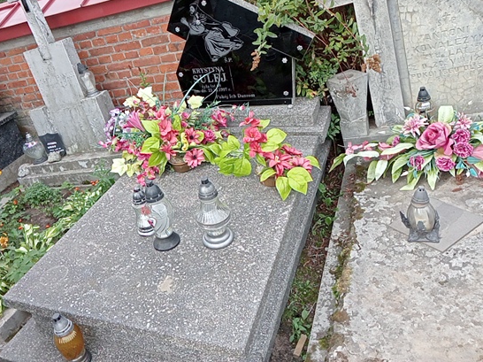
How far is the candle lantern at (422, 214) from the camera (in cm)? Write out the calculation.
Edges: (418, 186), (437, 242)
Physical span ≈ 19.8 cm
Span in the image = √((437 - 418)² + (242 - 186)²) = 59 px
Focal length ≈ 460 px
Distance = focal length · physical span / span in the image = 460 · 19.8 / 59 = 154.4 cm
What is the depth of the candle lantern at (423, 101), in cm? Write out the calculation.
Edges: (424, 86), (422, 115)
Physical span ≈ 13.2 cm
Span in the image = √((424 - 422)² + (115 - 86)²) = 29 px
Distance = focal length · physical span / span in the image = 460 · 13.2 / 29 = 209.4 cm
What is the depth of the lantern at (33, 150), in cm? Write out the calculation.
Edges: (24, 139), (46, 160)
Physical span ≈ 21.8 cm
Span in the image = √((46 - 24)² + (160 - 139)²) = 30 px
Distance = focal length · physical span / span in the image = 460 · 21.8 / 30 = 334.3 cm
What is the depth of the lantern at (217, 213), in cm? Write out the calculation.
Edges: (204, 178), (221, 248)
Physical span ≈ 25.9 cm
Span in the image = √((221 - 204)² + (248 - 178)²) = 72 px
Distance = focal length · physical span / span in the image = 460 · 25.9 / 72 = 165.5 cm
